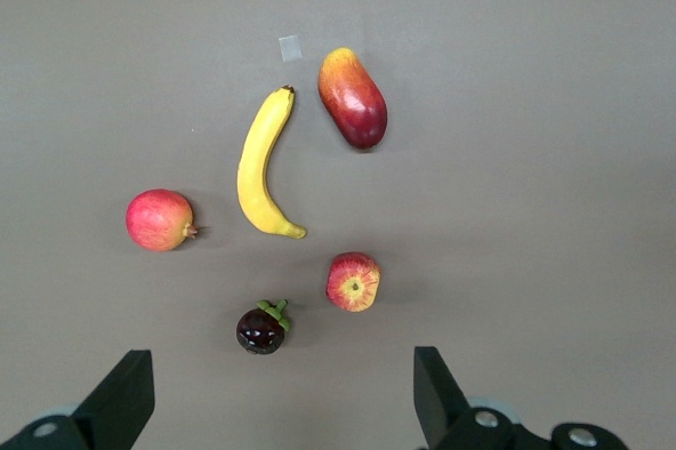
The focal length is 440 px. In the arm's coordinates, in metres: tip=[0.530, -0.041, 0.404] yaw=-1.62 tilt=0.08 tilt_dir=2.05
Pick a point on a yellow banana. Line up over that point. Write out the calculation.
Yellow banana: pixel (258, 206)
Where the gripper would land: (328, 198)
Error right in the image ≈ -0.084 m
Error up in the image ≈ -0.004 m
Image right, in the arm's axes = (cos(yaw), sin(yaw)) = (cos(-1.62), sin(-1.62)) = (-0.049, -0.999)
Image up, in the arm's axes = (-sin(yaw), cos(yaw)) = (0.999, -0.049)
Move = error right · image right + error up · image up = -0.084 · (-0.049, -0.999) + (-0.004) · (0.999, -0.049) = (0.000, 0.084) m
Goal = tip + move = (0.530, -0.041) + (0.000, 0.084) = (0.530, 0.043) m
Length of the move = √(0.000² + 0.084²) = 0.084 m
Lined up already (within 0.02 m)? 0.084 ≥ 0.02, so no
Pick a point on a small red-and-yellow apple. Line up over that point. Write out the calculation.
Small red-and-yellow apple: pixel (354, 274)
Where the gripper would land: (328, 198)
Error right in the image ≈ 0.032 m
Error up in the image ≈ -0.082 m
Image right, in the arm's axes = (cos(yaw), sin(yaw)) = (cos(-1.62), sin(-1.62)) = (-0.049, -0.999)
Image up, in the arm's axes = (-sin(yaw), cos(yaw)) = (0.999, -0.049)
Move = error right · image right + error up · image up = 0.032 · (-0.049, -0.999) + (-0.082) · (0.999, -0.049) = (-0.083, -0.028) m
Goal = tip + move = (0.530, -0.041) + (-0.083, -0.028) = (0.447, -0.069) m
Length of the move = √((-0.083)² + (-0.028)²) = 0.088 m
Lined up already (within 0.02 m)? 0.088 ≥ 0.02, so no
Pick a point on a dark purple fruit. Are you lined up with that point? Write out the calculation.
Dark purple fruit: pixel (260, 328)
Where the gripper would land: (328, 198)
Error right in the image ≈ -0.084 m
Error up in the image ≈ -0.153 m
Image right, in the arm's axes = (cos(yaw), sin(yaw)) = (cos(-1.62), sin(-1.62)) = (-0.049, -0.999)
Image up, in the arm's axes = (-sin(yaw), cos(yaw)) = (0.999, -0.049)
Move = error right · image right + error up · image up = -0.084 · (-0.049, -0.999) + (-0.153) · (0.999, -0.049) = (-0.149, 0.091) m
Goal = tip + move = (0.530, -0.041) + (-0.149, 0.091) = (0.381, 0.050) m
Length of the move = √((-0.149)² + 0.091²) = 0.175 m
Lined up (within 0.02 m)? 0.175 ≥ 0.02, so no
